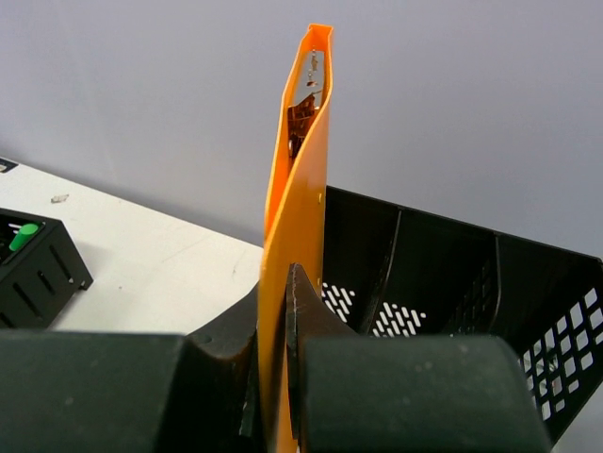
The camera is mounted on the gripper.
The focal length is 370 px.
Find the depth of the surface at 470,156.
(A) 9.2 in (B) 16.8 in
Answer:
B
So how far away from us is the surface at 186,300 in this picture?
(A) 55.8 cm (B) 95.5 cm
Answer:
A
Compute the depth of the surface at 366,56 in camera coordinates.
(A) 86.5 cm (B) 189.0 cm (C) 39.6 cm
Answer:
C
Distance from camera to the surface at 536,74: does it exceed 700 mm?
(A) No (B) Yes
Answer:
A
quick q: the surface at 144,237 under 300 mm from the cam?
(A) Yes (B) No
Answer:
B
